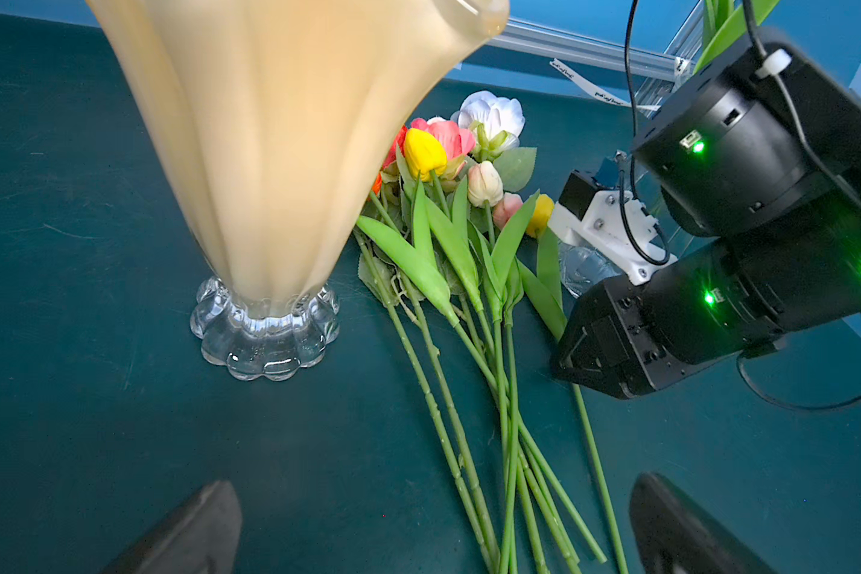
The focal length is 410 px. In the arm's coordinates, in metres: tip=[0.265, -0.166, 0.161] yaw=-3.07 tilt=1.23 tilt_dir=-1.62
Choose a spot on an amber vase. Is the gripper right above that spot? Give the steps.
Amber vase: at (290, 112)
Going straight down, the gripper lands at: (335, 565)
Gap right in the picture ≈ -0.054 m
Gap up in the picture ≈ 0.077 m
Picture right, in the arm's axes = (cos(yaw), sin(yaw)) = (cos(-3.07), sin(-3.07)) = (-0.997, -0.072)
Picture up, in the arm's axes = (-sin(yaw), cos(yaw)) = (0.072, -0.997)
Move = gap right × picture right + gap up × picture up = -0.054 × (-0.997, -0.072) + 0.077 × (0.072, -0.997) = (0.059, -0.073) m
Target = tip + move = (0.265, -0.166) + (0.059, -0.073) = (0.324, -0.239) m
Length of the move = √(0.059² + (-0.073)²) = 0.094 m
Lined up (within 0.02 m)? 0.094 ≥ 0.02, so no
